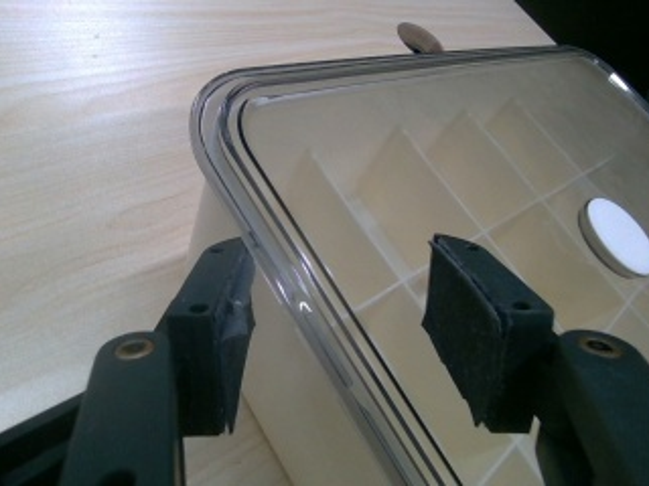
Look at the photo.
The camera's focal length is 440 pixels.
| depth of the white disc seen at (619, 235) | 0.181 m |
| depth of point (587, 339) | 0.070 m |
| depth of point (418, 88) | 0.193 m |
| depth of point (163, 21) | 0.248 m |
